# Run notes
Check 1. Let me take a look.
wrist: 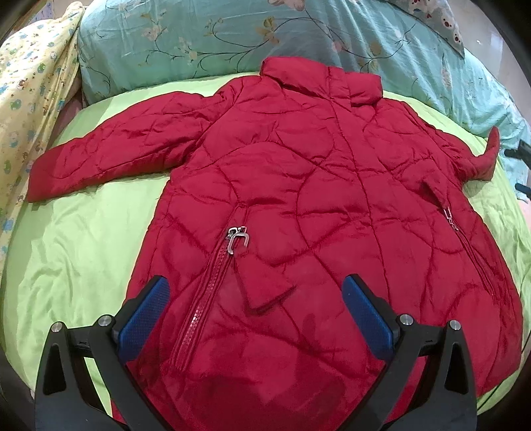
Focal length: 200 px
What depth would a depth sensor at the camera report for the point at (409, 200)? Along the camera's viewing axis, the point at (409, 200) is 0.217 meters out.
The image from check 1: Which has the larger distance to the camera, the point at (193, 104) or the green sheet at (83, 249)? Measured from the camera, the farther of the point at (193, 104) and the green sheet at (83, 249) is the point at (193, 104).
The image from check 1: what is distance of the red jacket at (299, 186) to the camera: The red jacket at (299, 186) lies at roughly 0.217 meters from the camera.
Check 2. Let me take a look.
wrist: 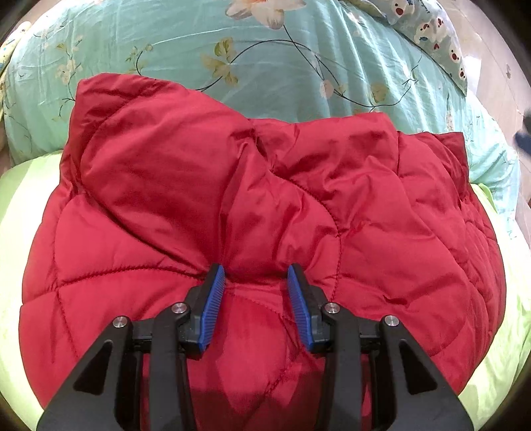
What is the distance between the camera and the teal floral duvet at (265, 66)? The camera depth at the teal floral duvet at (265, 66) is 0.224 meters.
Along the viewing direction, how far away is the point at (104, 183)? The point at (104, 183) has a depth from the camera of 0.105 meters.
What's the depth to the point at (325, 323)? The point at (325, 323) is at a depth of 0.070 meters.
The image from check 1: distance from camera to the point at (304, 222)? The camera's distance to the point at (304, 222) comes out to 0.198 meters.
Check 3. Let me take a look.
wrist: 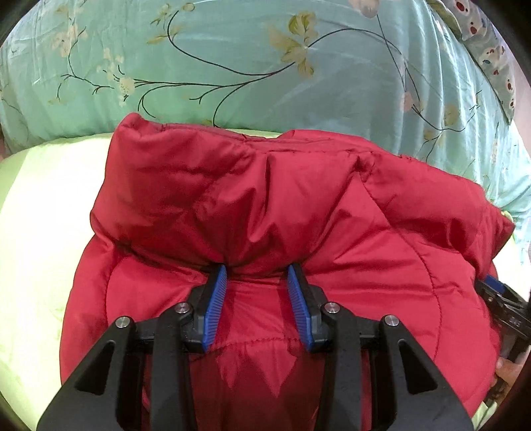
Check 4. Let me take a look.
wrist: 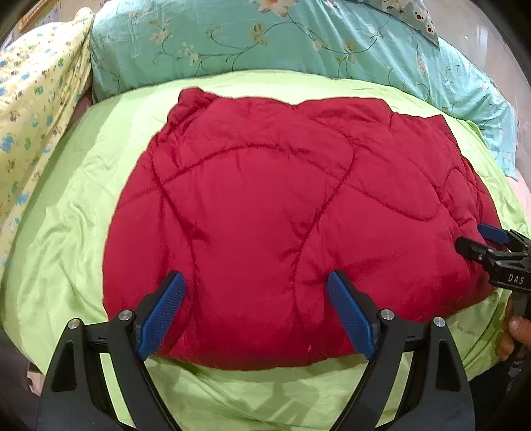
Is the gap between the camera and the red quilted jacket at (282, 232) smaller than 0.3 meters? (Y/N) Y
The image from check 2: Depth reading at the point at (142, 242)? The point at (142, 242) lies at roughly 0.114 meters from the camera.
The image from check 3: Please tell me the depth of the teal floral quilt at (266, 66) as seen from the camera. The teal floral quilt at (266, 66) sits 0.155 meters from the camera.
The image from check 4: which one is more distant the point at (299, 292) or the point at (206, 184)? Between the point at (299, 292) and the point at (206, 184), the more distant from the lens is the point at (206, 184).
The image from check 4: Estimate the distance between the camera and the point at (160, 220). By my estimate, the point at (160, 220) is 0.136 meters from the camera.
